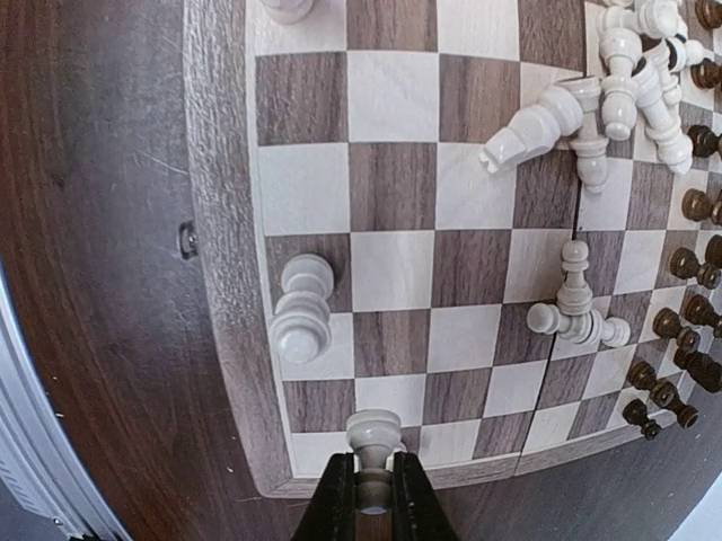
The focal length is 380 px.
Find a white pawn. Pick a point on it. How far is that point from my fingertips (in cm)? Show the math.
Where the fingertips would meet: at (372, 472), depth ≈ 9.2 cm
White pawn: at (299, 331), depth ≈ 9.0 cm
Ahead = object depth - fingertip depth = 9.0 - 9.2 = -0.2 cm
Right of the fingertips ≈ -1.8 cm
Down from the fingertips ≈ -3.9 cm
Total distance = √(ahead² + right² + down²) = √((-0.2)² + (-1.8)² + (-3.9)²) = 4.3 cm
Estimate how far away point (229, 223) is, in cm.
12.5
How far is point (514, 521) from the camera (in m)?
0.252
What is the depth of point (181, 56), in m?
0.123
